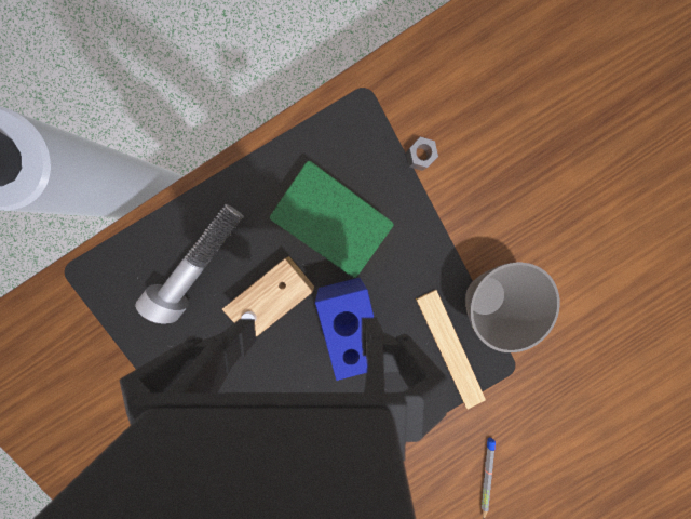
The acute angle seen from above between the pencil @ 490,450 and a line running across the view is 89 deg.
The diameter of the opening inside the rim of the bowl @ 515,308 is 8.2cm.
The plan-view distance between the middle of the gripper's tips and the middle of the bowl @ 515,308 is 18.8cm.
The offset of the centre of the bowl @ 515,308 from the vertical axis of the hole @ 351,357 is 16.0cm.
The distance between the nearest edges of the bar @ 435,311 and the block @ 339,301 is 5.5cm.
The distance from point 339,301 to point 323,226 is 7.0cm.
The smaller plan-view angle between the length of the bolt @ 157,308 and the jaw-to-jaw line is 50 deg.
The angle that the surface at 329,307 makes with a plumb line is 90 deg.
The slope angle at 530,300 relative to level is 64 deg.
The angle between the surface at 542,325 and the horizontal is 72 deg.
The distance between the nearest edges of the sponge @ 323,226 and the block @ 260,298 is 2.4cm.
